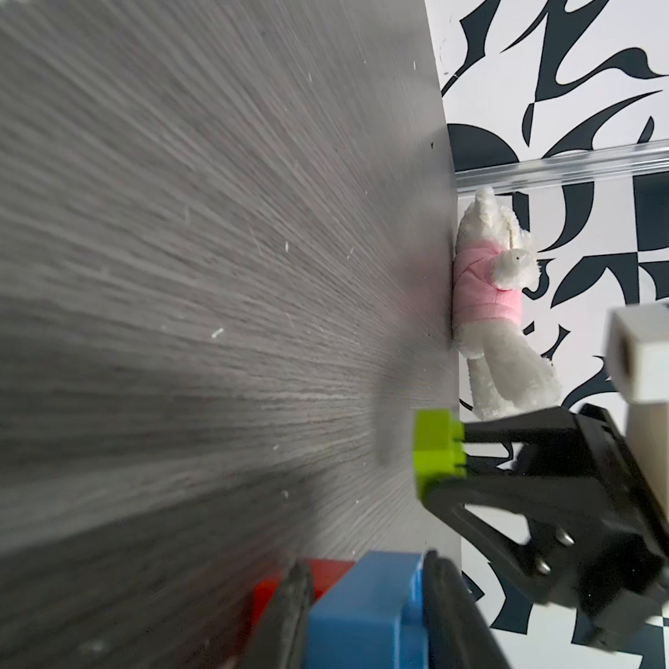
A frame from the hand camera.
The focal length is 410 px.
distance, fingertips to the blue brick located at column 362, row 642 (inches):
0.7
